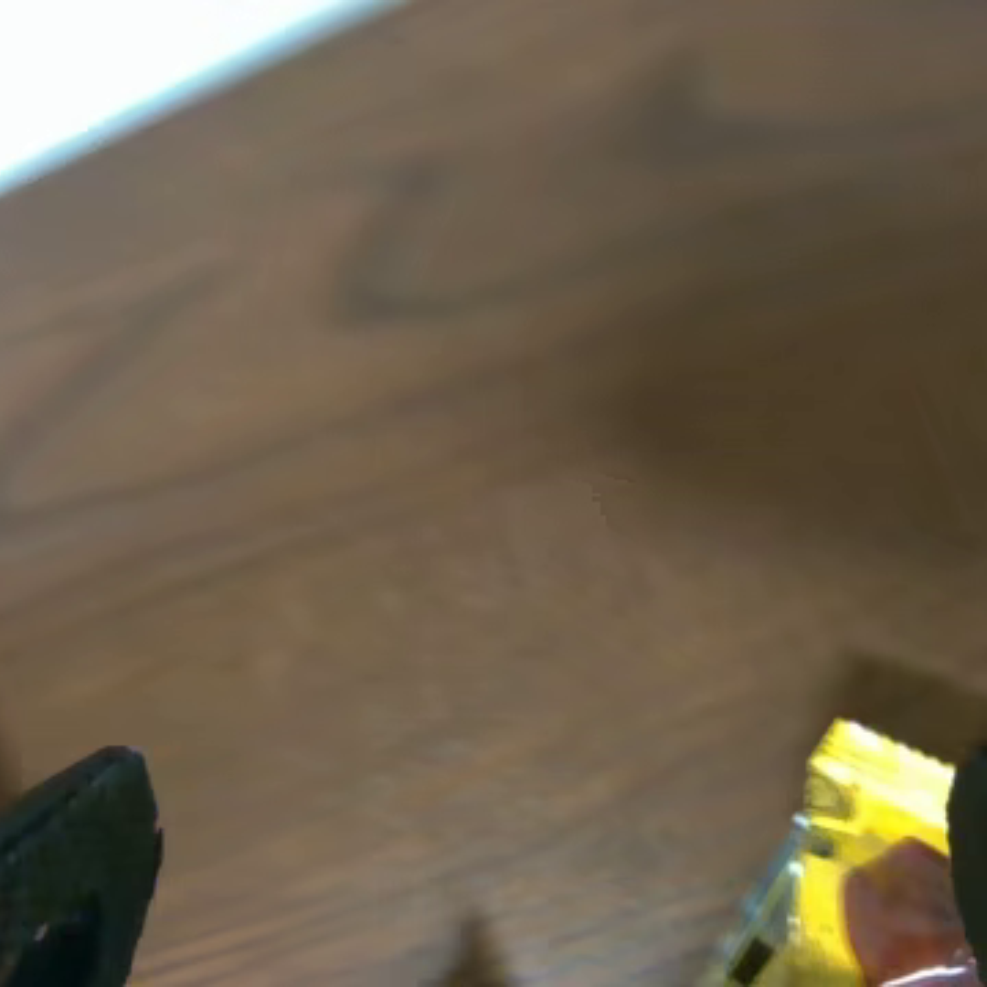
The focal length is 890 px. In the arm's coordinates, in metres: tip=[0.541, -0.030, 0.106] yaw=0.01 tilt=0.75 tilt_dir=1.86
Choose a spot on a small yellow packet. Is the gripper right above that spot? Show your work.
Small yellow packet: pixel (851, 922)
Where the gripper would land: (666, 781)
Error right in the picture ≈ 0.036 m
Error up in the picture ≈ -0.022 m
Picture right, in the arm's axes = (cos(yaw), sin(yaw)) = (cos(0.01), sin(0.01)) = (1.000, 0.010)
Picture up, in the arm's axes = (-sin(yaw), cos(yaw)) = (-0.010, 1.000)
Move = error right × picture right + error up × picture up = 0.036 × (1.000, 0.010) + (-0.022) × (-0.010, 1.000) = (0.036, -0.022) m
Target = tip + move = (0.541, -0.030) + (0.036, -0.022) = (0.577, -0.052) m
Distance to move = √(0.036² + (-0.022)²) = 0.042 m
Lined up (within 0.02 m)? 0.042 ≥ 0.02, so no
